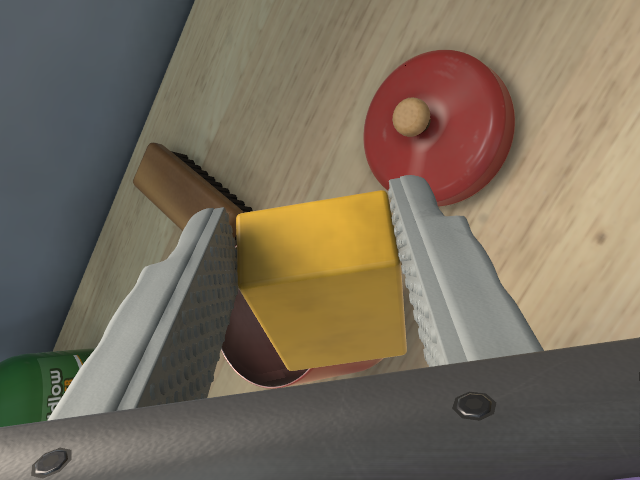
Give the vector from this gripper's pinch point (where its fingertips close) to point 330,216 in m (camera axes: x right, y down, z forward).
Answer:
(0.006, -0.004, 0.001)

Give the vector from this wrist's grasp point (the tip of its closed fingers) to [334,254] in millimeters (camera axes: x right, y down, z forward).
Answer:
(7, 8, -7)

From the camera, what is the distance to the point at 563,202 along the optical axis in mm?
313

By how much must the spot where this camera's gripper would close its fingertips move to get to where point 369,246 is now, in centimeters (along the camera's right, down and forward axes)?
(1.7, 0.6, -0.7)

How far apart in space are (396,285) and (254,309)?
46mm

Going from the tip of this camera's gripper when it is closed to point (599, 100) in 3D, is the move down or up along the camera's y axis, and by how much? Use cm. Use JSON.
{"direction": "up", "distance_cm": 6.9}

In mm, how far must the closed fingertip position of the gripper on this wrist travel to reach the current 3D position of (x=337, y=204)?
11

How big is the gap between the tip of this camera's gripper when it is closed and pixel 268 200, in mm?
254

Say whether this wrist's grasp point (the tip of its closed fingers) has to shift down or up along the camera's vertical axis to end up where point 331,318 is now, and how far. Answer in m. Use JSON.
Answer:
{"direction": "down", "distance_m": 0.031}

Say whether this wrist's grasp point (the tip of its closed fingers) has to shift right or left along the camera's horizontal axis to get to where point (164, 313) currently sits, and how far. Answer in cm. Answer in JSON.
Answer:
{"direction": "left", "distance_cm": 3.1}

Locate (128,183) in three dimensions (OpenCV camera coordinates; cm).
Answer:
(-17.4, -5.1, 53.8)

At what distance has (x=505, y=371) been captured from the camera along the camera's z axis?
2.81 inches

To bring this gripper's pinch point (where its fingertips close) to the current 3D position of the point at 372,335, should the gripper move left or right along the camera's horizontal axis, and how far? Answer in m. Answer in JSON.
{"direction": "right", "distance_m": 0.022}

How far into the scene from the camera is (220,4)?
0.482 m

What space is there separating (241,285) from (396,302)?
53 mm

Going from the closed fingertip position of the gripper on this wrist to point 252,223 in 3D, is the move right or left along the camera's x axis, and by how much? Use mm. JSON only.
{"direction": "left", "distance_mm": 19}

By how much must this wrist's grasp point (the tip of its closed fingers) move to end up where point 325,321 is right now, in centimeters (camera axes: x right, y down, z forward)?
(0.4, 3.2, 1.9)

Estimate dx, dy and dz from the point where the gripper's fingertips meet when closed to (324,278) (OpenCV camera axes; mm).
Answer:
(4, 15, -8)

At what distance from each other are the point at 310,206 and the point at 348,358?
0.254 feet

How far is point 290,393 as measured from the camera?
7.5 cm
